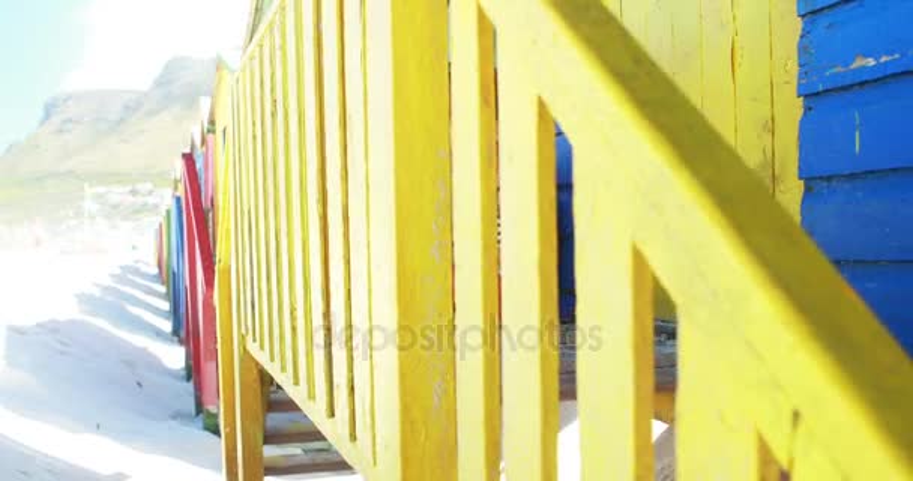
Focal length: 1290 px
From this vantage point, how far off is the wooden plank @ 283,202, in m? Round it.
3.1 m
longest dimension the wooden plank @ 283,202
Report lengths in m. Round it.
0.9 m
